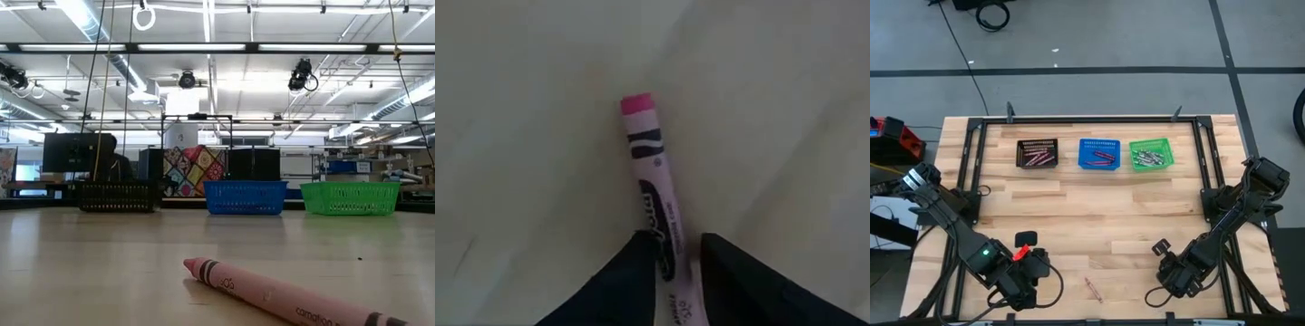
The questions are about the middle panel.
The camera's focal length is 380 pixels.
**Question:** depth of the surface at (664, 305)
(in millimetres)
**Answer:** Maybe 106 millimetres.

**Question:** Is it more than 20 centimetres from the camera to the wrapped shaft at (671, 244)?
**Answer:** nope

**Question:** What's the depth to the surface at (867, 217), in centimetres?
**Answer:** Looks like 10.8 centimetres.

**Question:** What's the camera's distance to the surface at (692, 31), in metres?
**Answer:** Depth: 0.097 metres.

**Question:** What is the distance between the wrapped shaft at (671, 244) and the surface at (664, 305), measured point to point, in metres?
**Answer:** approx 0.020 metres

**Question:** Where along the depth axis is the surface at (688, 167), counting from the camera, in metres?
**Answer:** Maybe 0.102 metres.

